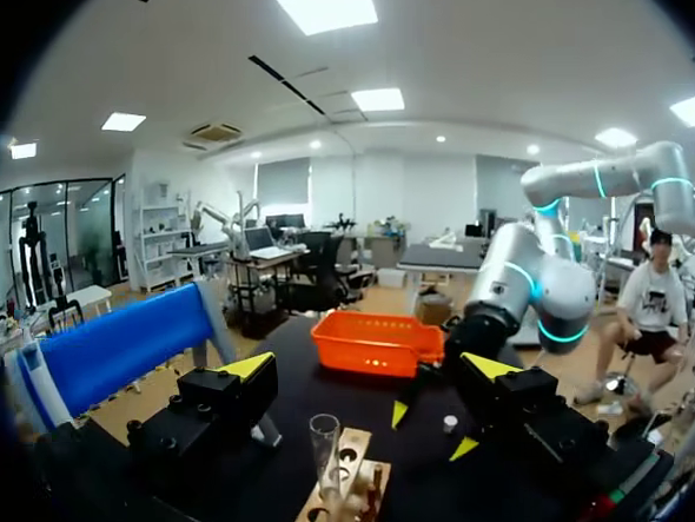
closer to viewer pixel (306,127) vs pixel (203,83): Pixel (203,83)
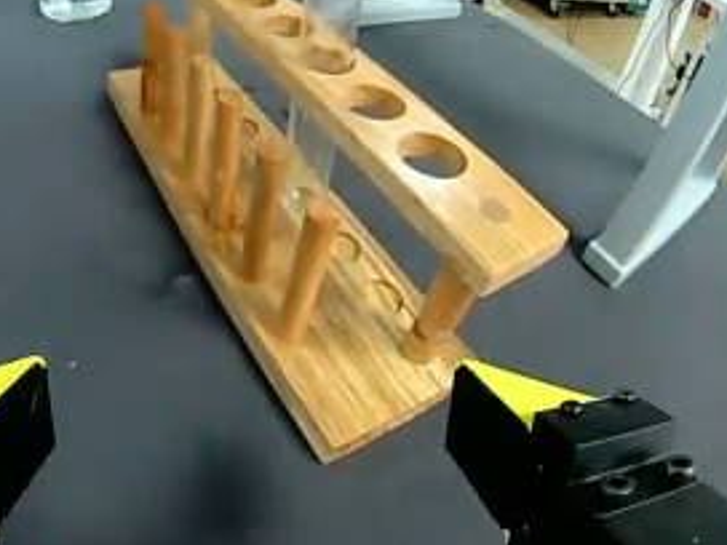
closer to viewer pixel (479,399) vs pixel (97,466): Pixel (479,399)
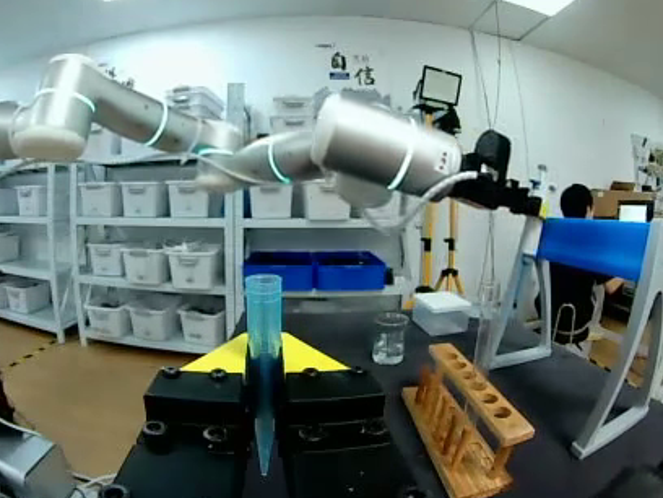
closer to viewer pixel (285,230) vs pixel (342,295): Pixel (342,295)
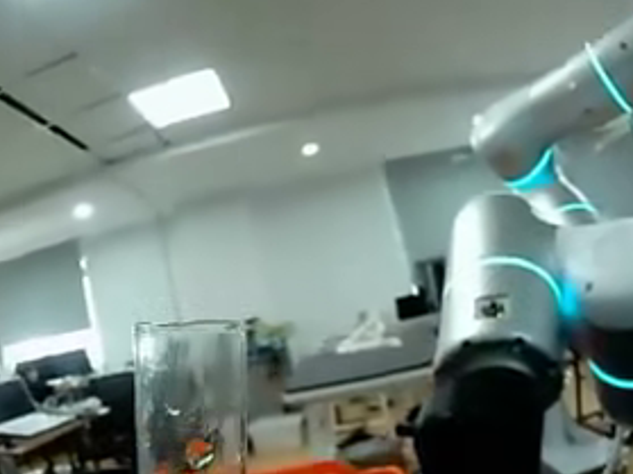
closer to viewer pixel (57,305) vs pixel (28,66): Pixel (28,66)
